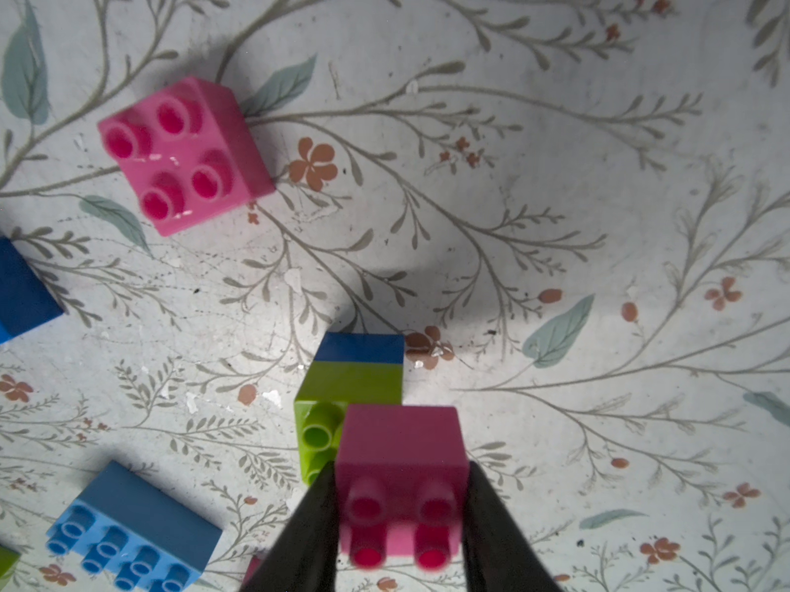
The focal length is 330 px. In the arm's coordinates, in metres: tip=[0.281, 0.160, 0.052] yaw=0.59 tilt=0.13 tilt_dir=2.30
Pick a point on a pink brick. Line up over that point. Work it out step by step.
Pink brick: pixel (401, 441)
Going straight down, the gripper lands at: (407, 479)
Gap right in the picture ≈ -0.002 m
Gap up in the picture ≈ 0.017 m
Picture right, in the arm's axes = (cos(yaw), sin(yaw)) = (cos(0.59), sin(0.59)) = (0.831, 0.556)
Picture up, in the arm's axes = (-sin(yaw), cos(yaw)) = (-0.556, 0.831)
Move = gap right × picture right + gap up × picture up = -0.002 × (0.831, 0.556) + 0.017 × (-0.556, 0.831) = (-0.011, 0.013) m
Target = tip + move = (0.281, 0.160) + (-0.011, 0.013) = (0.270, 0.173) m
Length of the move = √((-0.011)² + 0.013²) = 0.017 m
Already lined up (within 0.02 m)? 0.017 < 0.02, so yes
